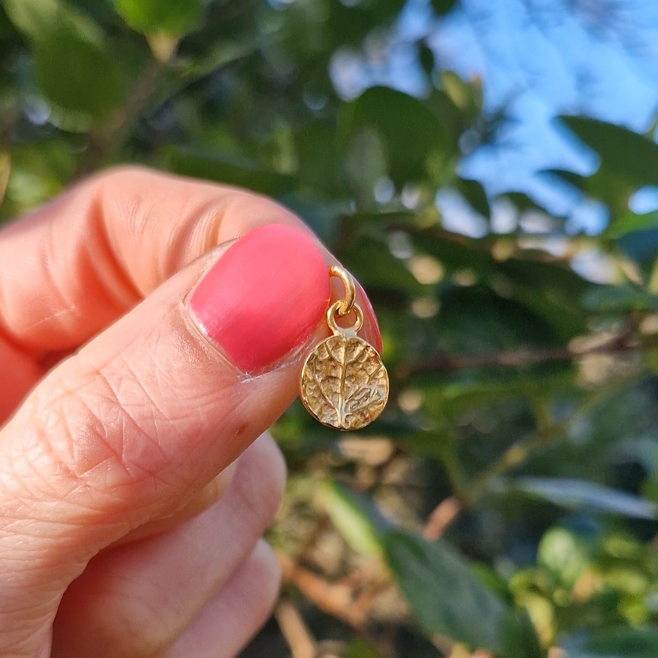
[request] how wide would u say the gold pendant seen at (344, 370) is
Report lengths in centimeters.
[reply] 0.8 cm
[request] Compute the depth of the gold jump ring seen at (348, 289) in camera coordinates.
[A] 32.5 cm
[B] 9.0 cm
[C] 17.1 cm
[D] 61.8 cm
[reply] B
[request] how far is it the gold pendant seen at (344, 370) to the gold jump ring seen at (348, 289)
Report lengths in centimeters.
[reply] 0.8 cm
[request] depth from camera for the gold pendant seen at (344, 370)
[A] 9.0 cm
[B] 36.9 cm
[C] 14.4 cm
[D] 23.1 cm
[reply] A
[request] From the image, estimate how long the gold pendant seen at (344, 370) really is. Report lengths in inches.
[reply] 0.6 in
